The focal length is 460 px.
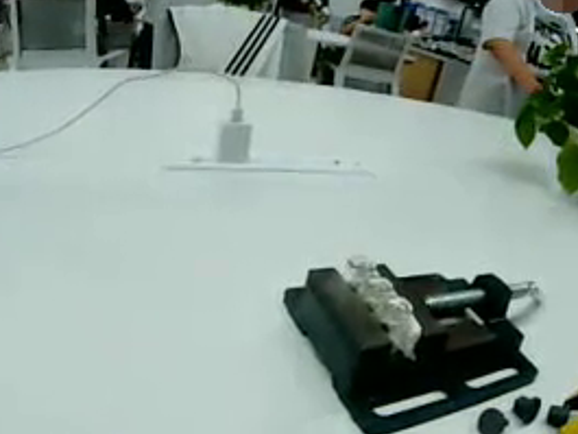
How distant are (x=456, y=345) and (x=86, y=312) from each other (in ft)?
0.817

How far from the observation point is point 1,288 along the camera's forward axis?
293 millimetres

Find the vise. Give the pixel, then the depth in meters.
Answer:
(400, 334), 0.256 meters

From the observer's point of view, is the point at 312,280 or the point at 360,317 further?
the point at 312,280

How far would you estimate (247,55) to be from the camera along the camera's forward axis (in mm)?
1179

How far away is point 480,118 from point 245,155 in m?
1.031

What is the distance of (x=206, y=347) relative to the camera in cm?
28.2

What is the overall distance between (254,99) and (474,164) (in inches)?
17.66

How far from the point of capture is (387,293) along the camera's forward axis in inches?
10.81

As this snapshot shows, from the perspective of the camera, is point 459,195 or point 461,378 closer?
point 461,378

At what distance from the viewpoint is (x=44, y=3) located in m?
1.755

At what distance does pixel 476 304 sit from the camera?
31.5 centimetres

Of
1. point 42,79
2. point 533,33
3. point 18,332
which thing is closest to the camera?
point 18,332

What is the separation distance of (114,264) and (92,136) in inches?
12.47

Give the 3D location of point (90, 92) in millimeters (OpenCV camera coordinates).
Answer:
(-389, -240, 810)

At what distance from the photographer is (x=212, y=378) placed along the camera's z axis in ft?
0.847

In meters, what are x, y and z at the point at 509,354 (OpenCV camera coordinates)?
(0.159, 0.100, 0.299)

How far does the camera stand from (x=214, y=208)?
0.457 meters
